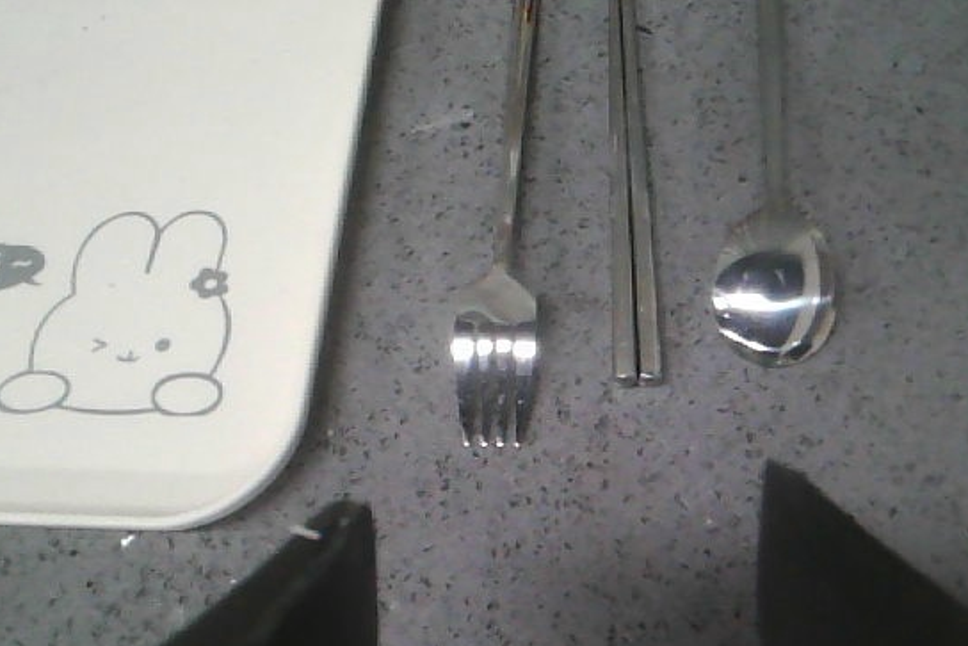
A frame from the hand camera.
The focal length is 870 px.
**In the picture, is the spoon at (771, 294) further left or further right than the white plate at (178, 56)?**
right

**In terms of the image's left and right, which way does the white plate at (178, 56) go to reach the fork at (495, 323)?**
right

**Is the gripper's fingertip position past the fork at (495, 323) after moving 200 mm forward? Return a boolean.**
true

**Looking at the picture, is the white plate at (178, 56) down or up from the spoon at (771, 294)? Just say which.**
up

